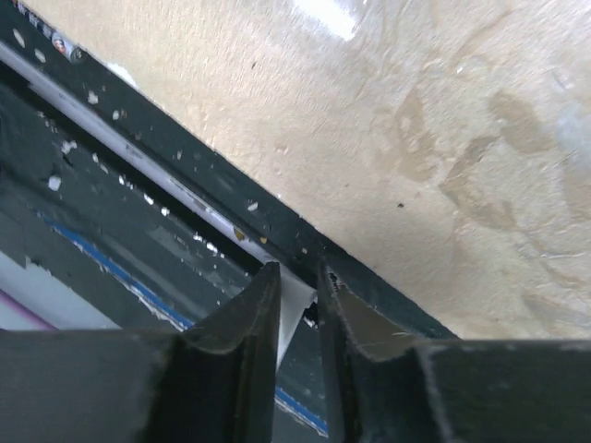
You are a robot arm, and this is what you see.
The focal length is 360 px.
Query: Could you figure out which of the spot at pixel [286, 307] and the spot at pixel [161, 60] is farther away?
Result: spot at pixel [286, 307]
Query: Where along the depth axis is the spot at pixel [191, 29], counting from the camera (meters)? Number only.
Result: 0.111
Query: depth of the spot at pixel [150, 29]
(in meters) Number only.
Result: 0.116
